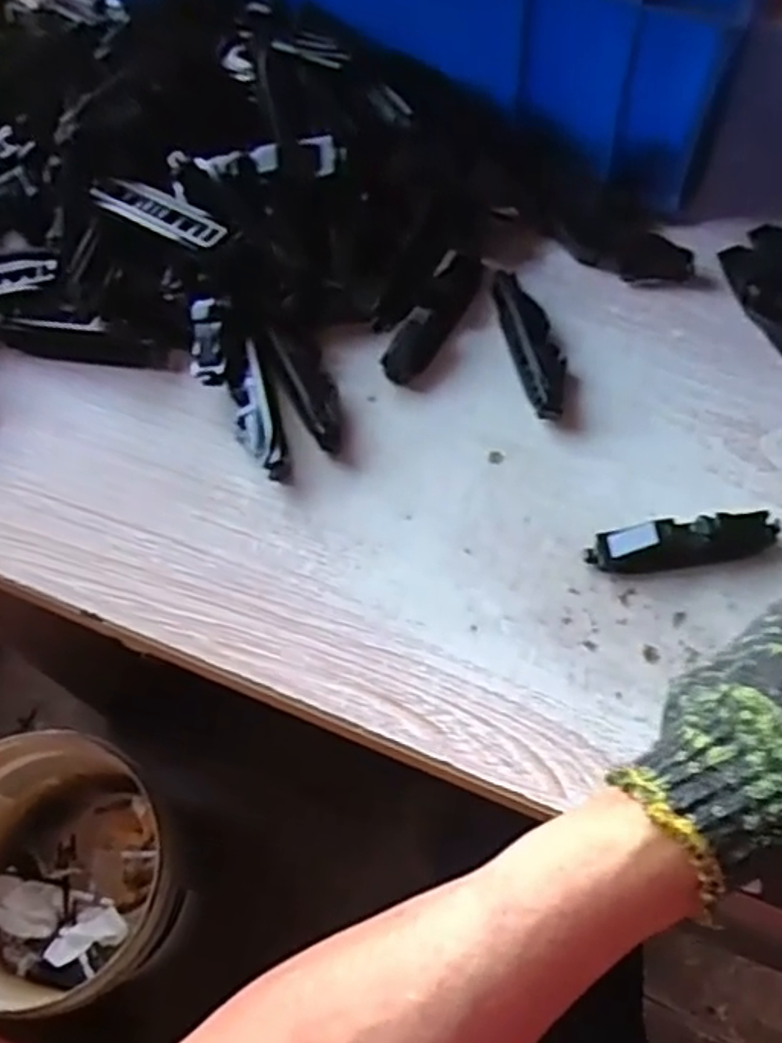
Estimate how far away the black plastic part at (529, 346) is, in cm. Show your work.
Edges: (501, 269), (561, 421)
Physical size ≈ 7.6 cm
Size in pixels = √((561 - 501)² + (421 - 269)²) = 163 px
Focal length ≈ 880 px
Distance = focal length × physical size / size in pixels = 880 × 7.6 / 163 = 41.0 cm
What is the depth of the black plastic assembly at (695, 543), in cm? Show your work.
Edges: (585, 556), (781, 530)
Physical size ≈ 8.4 cm
Size in pixels = √((781 - 585)² + (556 - 530)²) = 198 px
Distance = focal length × physical size / size in pixels = 880 × 8.4 / 198 = 37.3 cm
